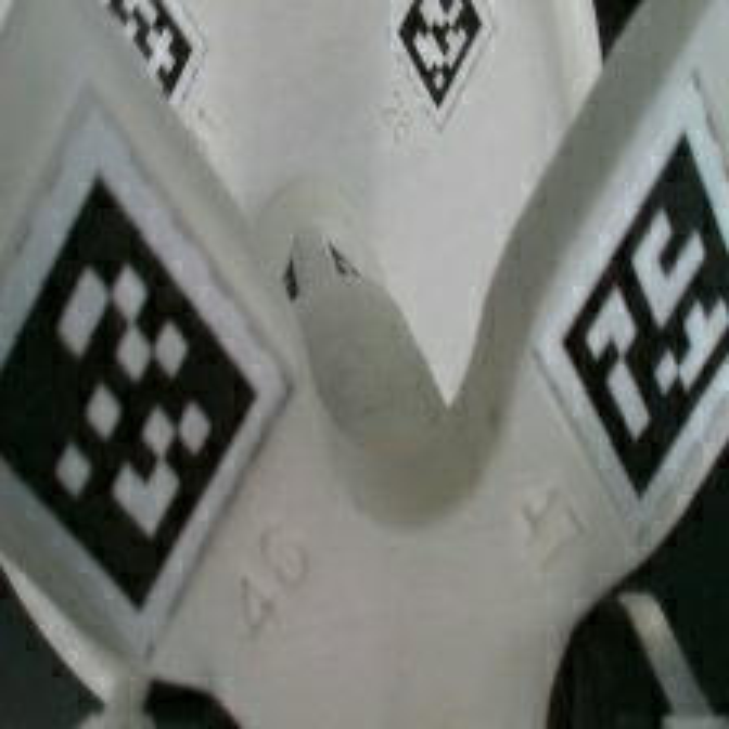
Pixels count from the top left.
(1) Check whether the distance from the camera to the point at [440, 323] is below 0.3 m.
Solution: Yes
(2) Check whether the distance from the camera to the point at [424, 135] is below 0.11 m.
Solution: No
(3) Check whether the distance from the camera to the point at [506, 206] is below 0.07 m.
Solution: No
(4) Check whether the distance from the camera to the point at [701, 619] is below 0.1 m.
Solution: No
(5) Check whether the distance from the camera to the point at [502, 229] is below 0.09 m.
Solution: No
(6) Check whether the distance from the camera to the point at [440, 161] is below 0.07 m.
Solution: No
